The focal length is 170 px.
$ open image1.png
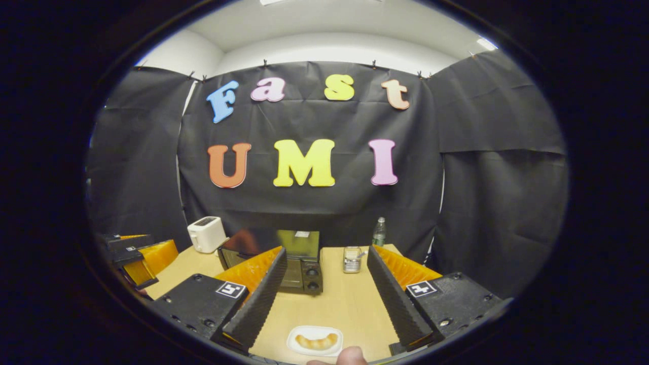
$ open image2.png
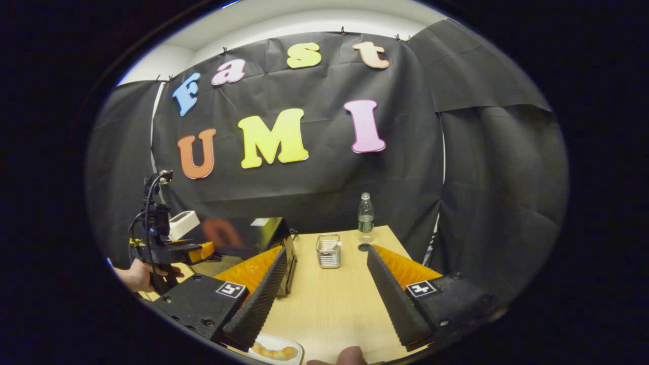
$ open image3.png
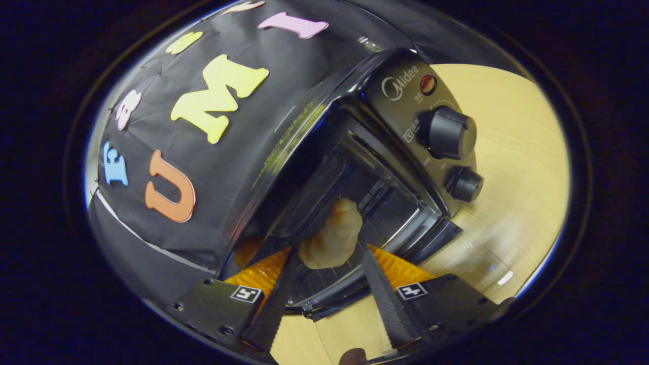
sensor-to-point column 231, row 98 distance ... 41.3 cm.
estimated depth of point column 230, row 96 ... 40.8 cm.
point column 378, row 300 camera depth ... 7.5 cm.
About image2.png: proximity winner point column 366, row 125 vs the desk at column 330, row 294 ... The desk at column 330, row 294.
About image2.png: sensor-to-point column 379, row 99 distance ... 69.3 cm.
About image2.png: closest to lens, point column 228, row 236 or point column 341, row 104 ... Point column 228, row 236.
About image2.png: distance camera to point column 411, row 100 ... 68.7 cm.
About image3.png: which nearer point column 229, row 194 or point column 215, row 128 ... Point column 215, row 128.
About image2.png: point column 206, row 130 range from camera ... 67.5 cm.
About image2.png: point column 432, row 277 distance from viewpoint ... 7.2 cm.
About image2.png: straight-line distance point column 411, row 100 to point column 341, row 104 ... 40.5 cm.
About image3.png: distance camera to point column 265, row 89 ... 43.1 cm.
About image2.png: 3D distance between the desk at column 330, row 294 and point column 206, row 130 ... 102.4 cm.
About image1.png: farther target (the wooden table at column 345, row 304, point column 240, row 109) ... Point column 240, row 109.
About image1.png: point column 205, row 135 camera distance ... 81.1 cm.
